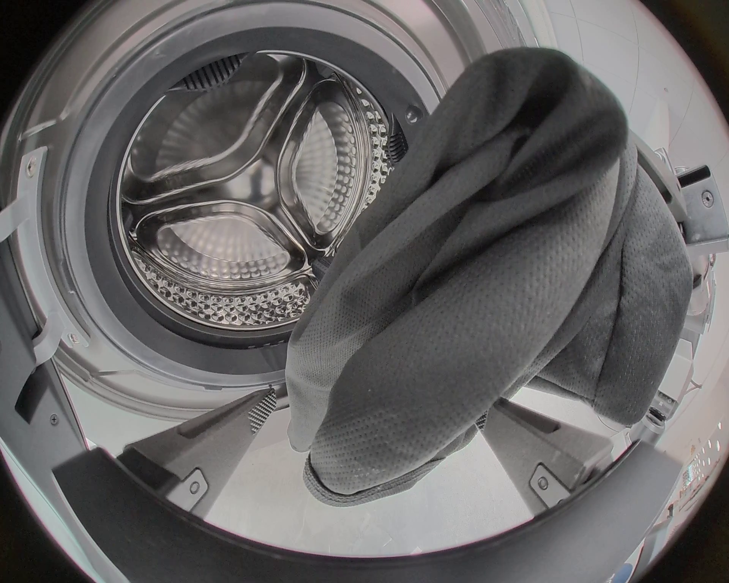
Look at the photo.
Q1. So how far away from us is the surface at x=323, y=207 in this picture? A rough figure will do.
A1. Approximately 426 mm.

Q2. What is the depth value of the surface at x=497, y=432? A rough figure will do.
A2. About 63 mm from the camera.

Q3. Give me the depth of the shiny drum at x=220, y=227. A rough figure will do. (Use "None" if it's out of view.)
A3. About 322 mm from the camera.

